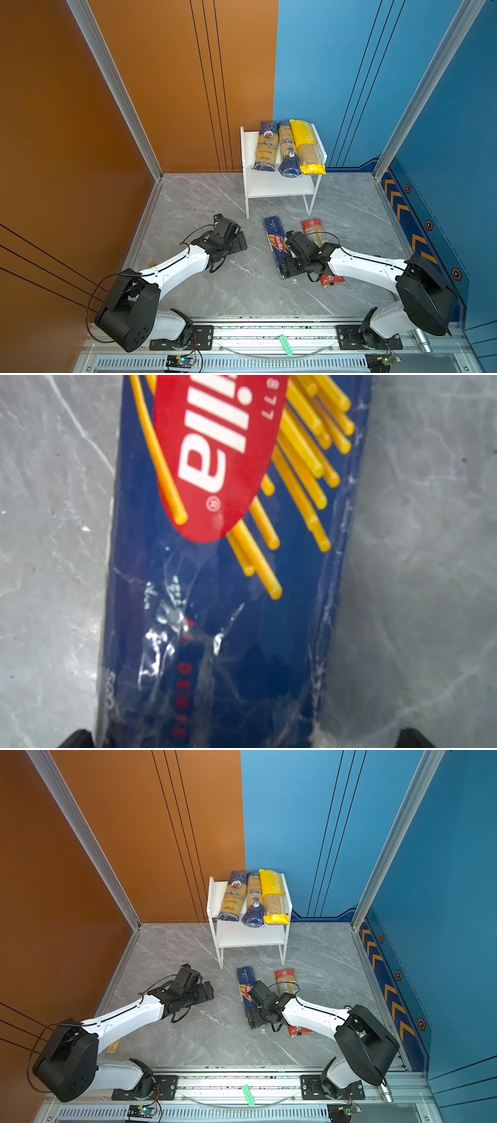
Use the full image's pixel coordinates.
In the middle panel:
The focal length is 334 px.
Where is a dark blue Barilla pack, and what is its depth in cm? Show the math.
Location: (239, 577)
Opposite edges: (110, 549), (341, 572)
Span in the image = sqrt((341 - 110)^2 + (572 - 549)^2) = 232 px
Physical span: about 5.9 cm
Distance = focal length * physical span / span in the image = 334 * 5.9 / 232 = 8.5 cm
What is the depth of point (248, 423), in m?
0.080
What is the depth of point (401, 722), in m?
0.117
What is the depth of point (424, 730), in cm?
11.7
